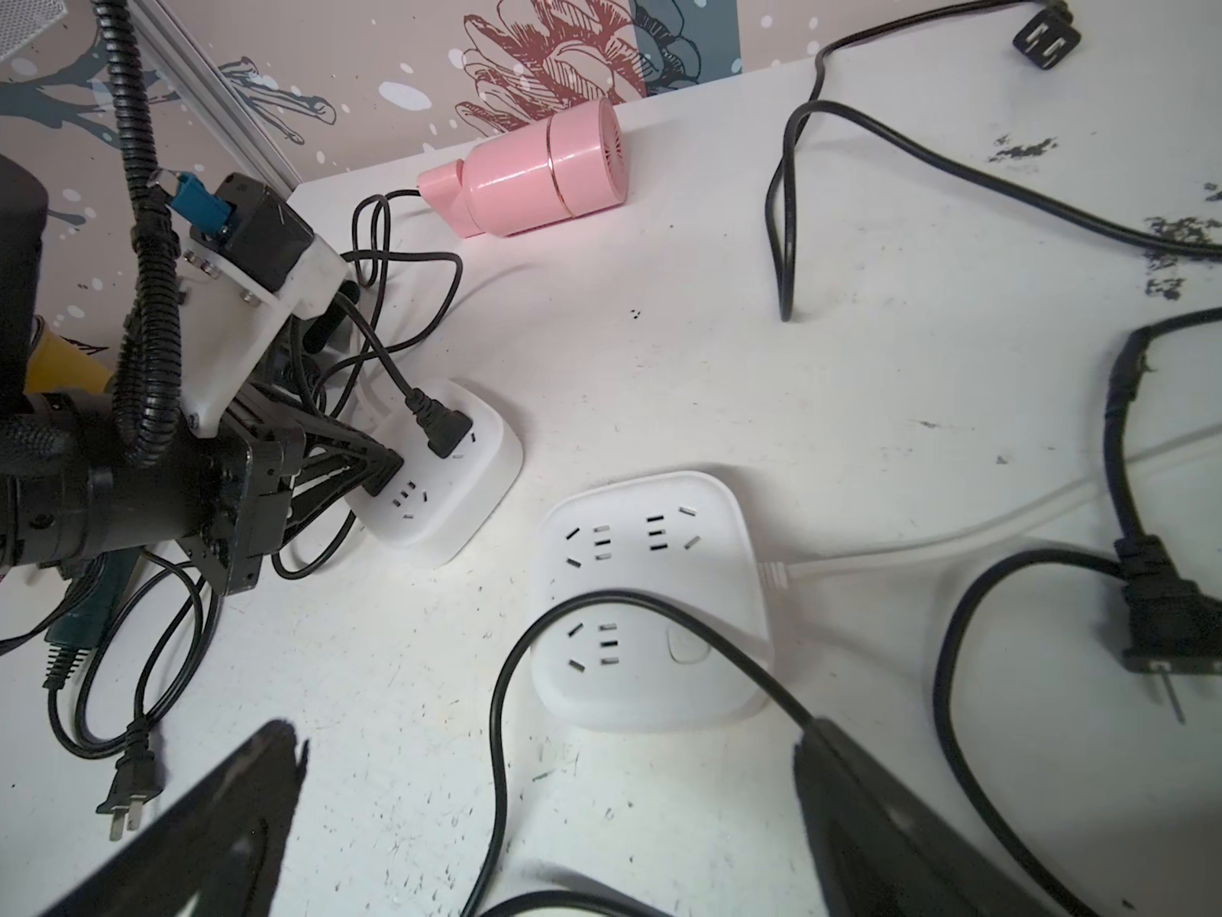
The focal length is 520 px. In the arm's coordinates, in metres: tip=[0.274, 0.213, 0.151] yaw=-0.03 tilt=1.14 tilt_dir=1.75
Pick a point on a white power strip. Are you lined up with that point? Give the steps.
White power strip: pixel (625, 673)
Spot straight below the gripper: (695, 805)
Gap right in the picture ≈ -0.015 m
Gap up in the picture ≈ 0.039 m
Picture right, in the arm's axes = (cos(yaw), sin(yaw)) = (cos(-0.03), sin(-0.03)) = (1.000, -0.030)
Picture up, in the arm's axes = (-sin(yaw), cos(yaw)) = (0.030, 1.000)
Move = gap right × picture right + gap up × picture up = -0.015 × (1.000, -0.030) + 0.039 × (0.030, 1.000) = (-0.014, 0.039) m
Goal = tip + move = (0.274, 0.213) + (-0.014, 0.039) = (0.260, 0.252) m
Distance to move = √((-0.014)² + 0.039²) = 0.041 m
Lined up (within 0.02 m)? 0.041 ≥ 0.02, so no
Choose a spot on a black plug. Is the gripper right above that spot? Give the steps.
Black plug: pixel (136, 788)
Spot straight below the gripper: (695, 805)
Gap right in the picture ≈ -0.316 m
Gap up in the picture ≈ 0.013 m
Picture right, in the arm's axes = (cos(yaw), sin(yaw)) = (cos(-0.03), sin(-0.03)) = (1.000, -0.030)
Picture up, in the arm's axes = (-sin(yaw), cos(yaw)) = (0.030, 1.000)
Move = gap right × picture right + gap up × picture up = -0.316 × (1.000, -0.030) + 0.013 × (0.030, 1.000) = (-0.316, 0.022) m
Goal = tip + move = (0.274, 0.213) + (-0.316, 0.022) = (-0.042, 0.235) m
Distance to move = √((-0.316)² + 0.022²) = 0.317 m
Lined up (within 0.02 m)? 0.317 ≥ 0.02, so no
